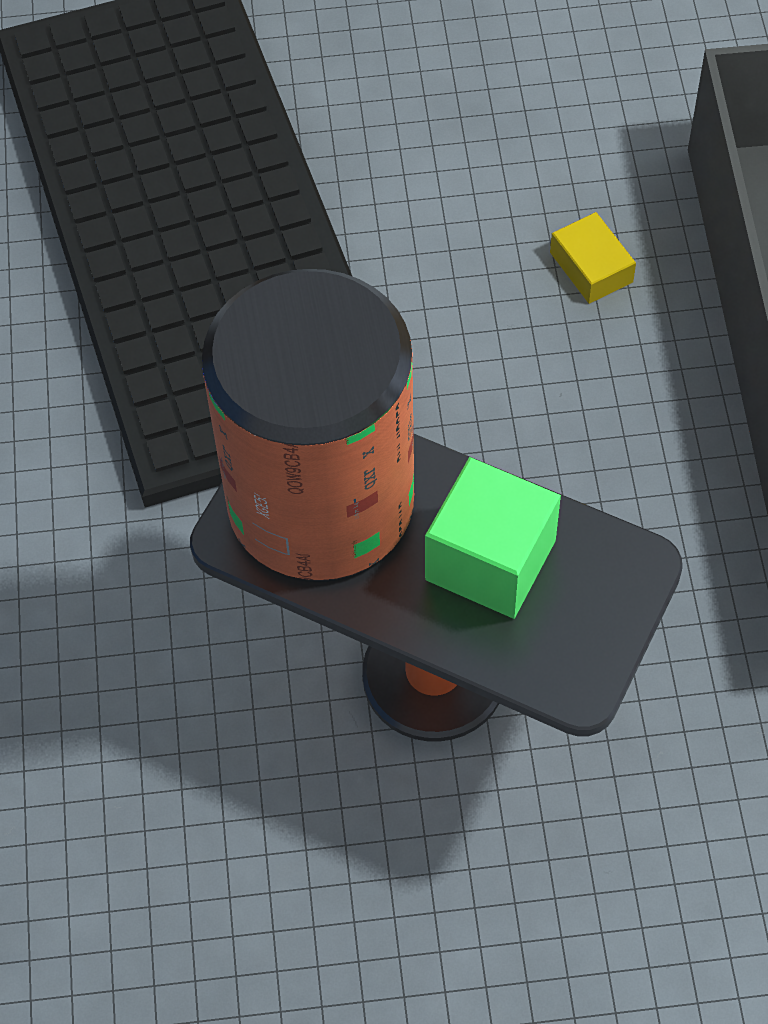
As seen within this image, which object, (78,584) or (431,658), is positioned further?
(78,584)

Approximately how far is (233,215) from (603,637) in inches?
13.51

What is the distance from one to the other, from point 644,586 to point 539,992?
17.7cm

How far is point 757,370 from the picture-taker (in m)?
0.93

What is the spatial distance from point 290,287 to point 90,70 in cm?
38.1

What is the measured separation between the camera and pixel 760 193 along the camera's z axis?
1020mm

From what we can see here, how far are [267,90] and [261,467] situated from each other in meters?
0.39

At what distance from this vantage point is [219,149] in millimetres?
1023

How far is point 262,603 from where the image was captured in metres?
0.92

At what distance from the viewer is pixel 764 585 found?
914 mm

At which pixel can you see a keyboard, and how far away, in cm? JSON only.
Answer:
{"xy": [164, 200], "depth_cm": 100.7}

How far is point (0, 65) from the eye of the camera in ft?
3.53

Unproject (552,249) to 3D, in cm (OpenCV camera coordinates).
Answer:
(8.4, -13.0, 100.2)

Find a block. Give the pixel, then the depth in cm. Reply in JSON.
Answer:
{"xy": [592, 257], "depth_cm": 98.5}

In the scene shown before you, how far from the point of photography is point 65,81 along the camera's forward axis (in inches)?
41.36

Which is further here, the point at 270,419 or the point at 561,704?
the point at 561,704

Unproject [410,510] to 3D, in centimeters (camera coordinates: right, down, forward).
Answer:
(1.0, -0.1, 78.9)

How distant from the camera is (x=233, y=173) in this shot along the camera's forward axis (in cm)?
101.5

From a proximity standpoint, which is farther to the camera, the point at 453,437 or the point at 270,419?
the point at 453,437
